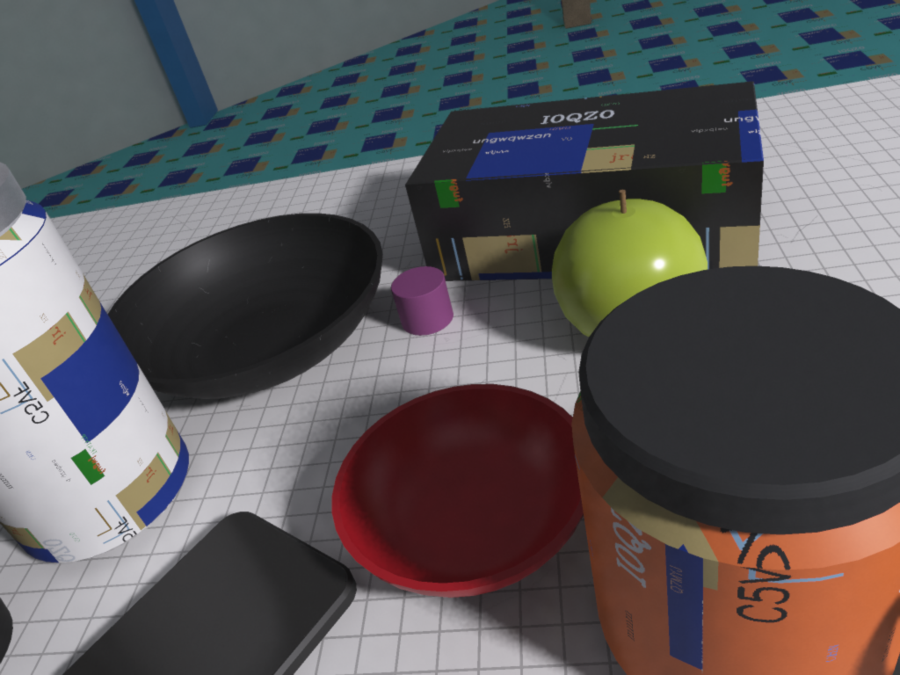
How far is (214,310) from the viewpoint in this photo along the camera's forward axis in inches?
17.04

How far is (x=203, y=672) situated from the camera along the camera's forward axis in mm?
248

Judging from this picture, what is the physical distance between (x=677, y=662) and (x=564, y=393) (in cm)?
15.2

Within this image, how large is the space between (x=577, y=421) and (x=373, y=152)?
2.424 meters

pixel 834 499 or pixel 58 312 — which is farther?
pixel 58 312

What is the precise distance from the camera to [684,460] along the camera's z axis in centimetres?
15.3

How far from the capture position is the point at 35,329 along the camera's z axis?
10.01 inches

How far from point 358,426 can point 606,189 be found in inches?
6.51

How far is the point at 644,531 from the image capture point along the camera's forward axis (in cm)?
16.5

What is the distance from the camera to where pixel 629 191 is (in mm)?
357

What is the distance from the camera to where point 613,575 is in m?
0.192

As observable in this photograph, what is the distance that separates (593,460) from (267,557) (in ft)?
0.507

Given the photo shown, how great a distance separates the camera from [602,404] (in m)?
0.171

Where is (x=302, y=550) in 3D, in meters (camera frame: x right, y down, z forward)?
(-0.056, 0.081, 0.280)

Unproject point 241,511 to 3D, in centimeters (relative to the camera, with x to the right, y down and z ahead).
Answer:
(-8.6, 7.2, 30.3)

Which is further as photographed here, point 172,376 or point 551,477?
point 172,376

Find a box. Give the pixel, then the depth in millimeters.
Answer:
[579, 162], 365 millimeters

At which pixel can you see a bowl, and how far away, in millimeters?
[460, 490], 293 millimeters

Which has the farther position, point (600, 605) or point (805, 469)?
point (600, 605)
